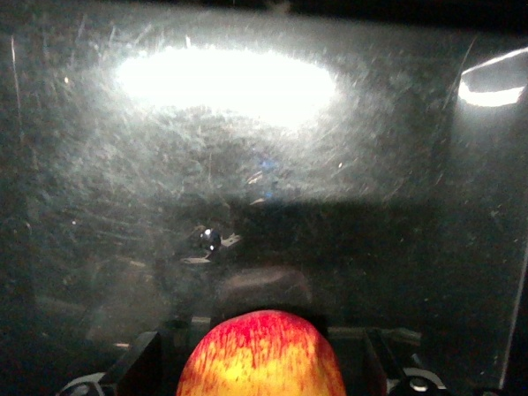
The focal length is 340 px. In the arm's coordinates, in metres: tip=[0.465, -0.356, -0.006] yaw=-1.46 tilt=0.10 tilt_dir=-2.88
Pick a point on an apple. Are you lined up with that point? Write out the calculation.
Apple: pixel (261, 368)
Where the gripper would land: (263, 336)
Gap right in the image ≈ 0.002 m
Gap up in the image ≈ 0.019 m, after correcting for the viewing angle (in raw pixels, the point is below the landing spot)
Image right, in the arm's axes = (cos(yaw), sin(yaw)) = (cos(-1.46), sin(-1.46)) = (0.111, -0.994)
Image up, in the arm's axes = (-sin(yaw), cos(yaw)) = (0.994, 0.111)
Move = gap right * image right + gap up * image up = 0.002 * (0.111, -0.994) + 0.019 * (0.994, 0.111) = (0.019, 0.000) m
New position = tip + move = (0.465, -0.356) + (0.019, 0.000) = (0.484, -0.356) m
Length of the move = sqrt(0.019^2 + 0.000^2) = 0.019 m
Lined up (within 0.02 m)? 0.019 < 0.02, so yes
